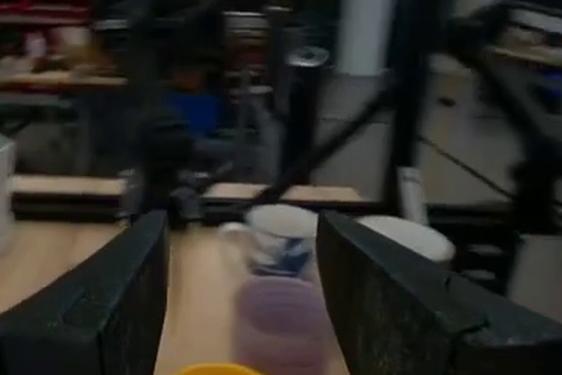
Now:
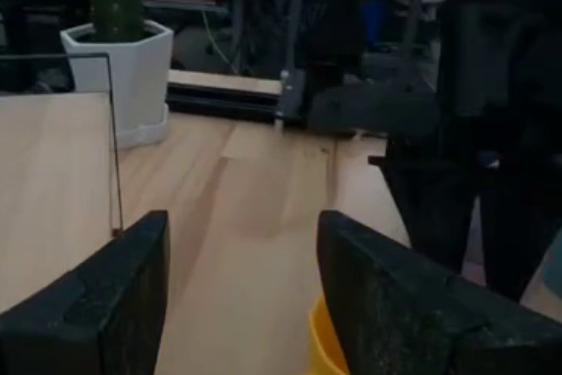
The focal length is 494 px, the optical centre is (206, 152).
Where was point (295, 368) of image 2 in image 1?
out of view
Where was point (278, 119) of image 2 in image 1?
[122, 219]
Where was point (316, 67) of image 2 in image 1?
[154, 168]
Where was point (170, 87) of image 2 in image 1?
[13, 196]
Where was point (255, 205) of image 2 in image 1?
hidden
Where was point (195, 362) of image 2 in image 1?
out of view
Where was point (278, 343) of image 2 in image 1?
out of view
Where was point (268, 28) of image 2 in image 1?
[113, 120]
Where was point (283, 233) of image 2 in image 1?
hidden
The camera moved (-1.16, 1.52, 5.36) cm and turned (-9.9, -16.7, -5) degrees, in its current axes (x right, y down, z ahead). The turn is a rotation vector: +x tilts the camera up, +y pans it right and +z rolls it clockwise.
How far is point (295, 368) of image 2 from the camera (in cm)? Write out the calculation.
In image 1: out of view, so can't triangulate
Depth by eye ~ 35.4 cm
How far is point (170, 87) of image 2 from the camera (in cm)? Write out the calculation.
In image 1: (13, 196)
Lens distortion: small
With the camera's turn undone = (13, 196) rotated by (9.9, 16.7, 5) degrees = (167, 100)
Shift in y = 100 - 87 = 13 px
Pixels from centre = 100 - 152 = -52 px
Depth = (focal length * move down - pixels from centre * move ahead) / shift = (494 * 1.52 - (-52) * 5.36) / 13 = (750.88 - (-278.72)) / 13 = 1029.6 / 13 = 79.2 cm
